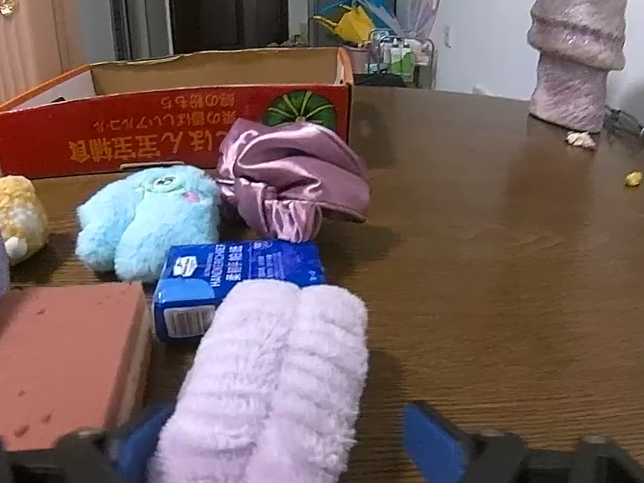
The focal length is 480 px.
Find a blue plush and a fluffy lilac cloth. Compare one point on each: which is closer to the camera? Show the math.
Blue plush: pixel (156, 210), depth ≈ 24.9 cm
Fluffy lilac cloth: pixel (256, 442), depth ≈ 12.2 cm
Depths: 12.2 < 24.9
Closer to the camera: fluffy lilac cloth
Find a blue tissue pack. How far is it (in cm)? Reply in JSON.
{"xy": [199, 276], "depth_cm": 20.8}
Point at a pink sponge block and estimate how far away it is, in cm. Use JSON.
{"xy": [60, 360], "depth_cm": 16.0}
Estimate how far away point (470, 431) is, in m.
0.17
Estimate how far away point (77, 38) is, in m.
0.58
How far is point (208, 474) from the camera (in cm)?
11.6
